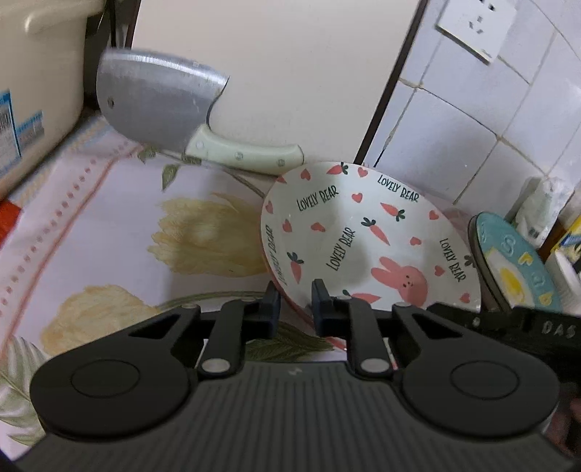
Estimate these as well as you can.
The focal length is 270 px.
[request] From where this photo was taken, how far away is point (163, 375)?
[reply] 5.3cm
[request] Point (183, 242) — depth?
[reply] 18.7cm
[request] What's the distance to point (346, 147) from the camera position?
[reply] 26.7cm
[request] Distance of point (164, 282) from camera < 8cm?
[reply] no
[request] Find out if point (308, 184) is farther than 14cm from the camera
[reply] yes
